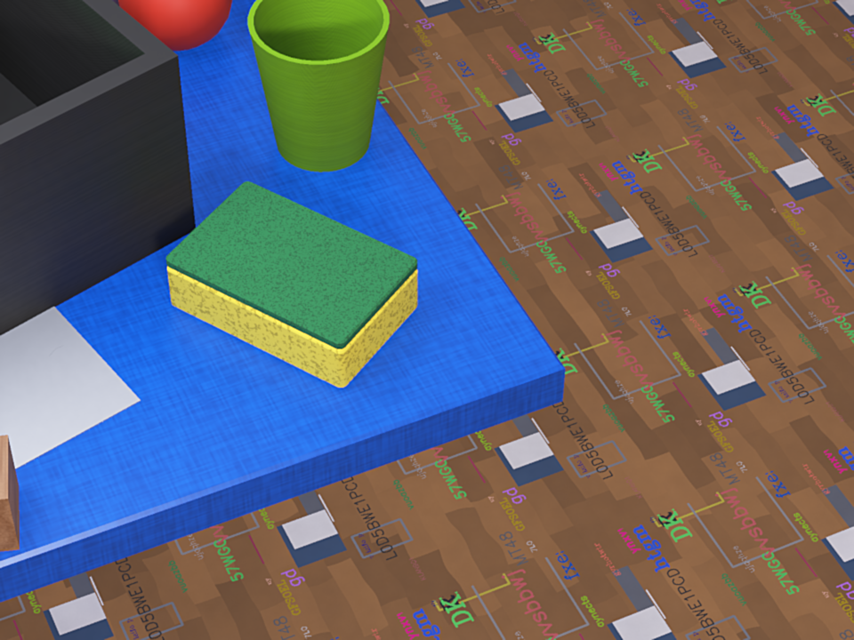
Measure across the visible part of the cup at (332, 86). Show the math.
True size: about 6.2 cm
Opposite edges: (262, 86), (378, 86)
Size in pixels = 378 - 262 = 116 px
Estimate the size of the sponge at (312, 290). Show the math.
True size: about 11.6 cm
Opposite edges: (192, 231), (394, 331)
Size in pixels = sqrt((394 - 192)^2 + (331 - 231)^2) = 225 px
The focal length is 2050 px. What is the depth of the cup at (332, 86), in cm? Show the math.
Distance = focal length * true size / size in pixels = 2050 * 6.2 / 116 = 109.6 cm
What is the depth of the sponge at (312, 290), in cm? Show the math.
Distance = focal length * true size / size in pixels = 2050 * 11.6 / 225 = 105.7 cm
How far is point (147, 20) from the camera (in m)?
1.170
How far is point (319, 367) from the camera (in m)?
1.021
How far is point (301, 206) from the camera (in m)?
1.065
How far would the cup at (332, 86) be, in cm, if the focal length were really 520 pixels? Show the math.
Distance = focal length * true size / size in pixels = 520 * 6.2 / 116 = 27.8 cm
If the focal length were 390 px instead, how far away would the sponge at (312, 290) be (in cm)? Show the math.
Distance = focal length * true size / size in pixels = 390 * 11.6 / 225 = 20.1 cm
